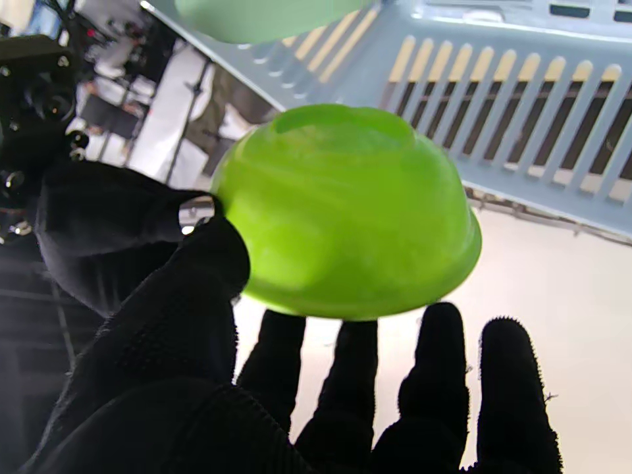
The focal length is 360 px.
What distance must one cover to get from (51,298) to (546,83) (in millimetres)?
4564

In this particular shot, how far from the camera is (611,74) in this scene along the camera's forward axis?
0.286 meters

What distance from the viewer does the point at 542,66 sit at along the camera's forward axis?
0.304 meters

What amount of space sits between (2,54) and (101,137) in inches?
149.09

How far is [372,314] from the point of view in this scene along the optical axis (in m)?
0.118

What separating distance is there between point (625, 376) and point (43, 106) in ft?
1.666

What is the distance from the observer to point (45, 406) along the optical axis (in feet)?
8.677

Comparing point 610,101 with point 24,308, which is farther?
point 24,308

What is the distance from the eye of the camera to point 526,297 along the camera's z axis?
433 mm

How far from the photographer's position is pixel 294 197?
0.121 metres

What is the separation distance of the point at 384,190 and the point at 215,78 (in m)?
1.465

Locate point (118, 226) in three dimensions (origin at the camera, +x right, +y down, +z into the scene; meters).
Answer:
(-0.086, -0.004, 0.158)

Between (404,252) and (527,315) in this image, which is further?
(527,315)

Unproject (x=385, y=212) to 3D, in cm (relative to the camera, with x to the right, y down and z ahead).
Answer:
(2.3, -0.8, 11.9)

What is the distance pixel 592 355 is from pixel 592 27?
1.021 ft

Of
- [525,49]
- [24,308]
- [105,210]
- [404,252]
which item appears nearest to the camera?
[404,252]

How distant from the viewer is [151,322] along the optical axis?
0.065m

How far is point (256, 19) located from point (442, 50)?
27.2 centimetres

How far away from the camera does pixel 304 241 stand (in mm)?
118

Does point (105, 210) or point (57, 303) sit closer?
point (105, 210)

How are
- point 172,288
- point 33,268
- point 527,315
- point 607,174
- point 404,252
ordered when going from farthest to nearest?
point 33,268 → point 527,315 → point 607,174 → point 404,252 → point 172,288

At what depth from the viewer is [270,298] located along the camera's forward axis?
0.121 m

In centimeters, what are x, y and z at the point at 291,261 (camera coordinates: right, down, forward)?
(-0.8, 0.8, 11.9)
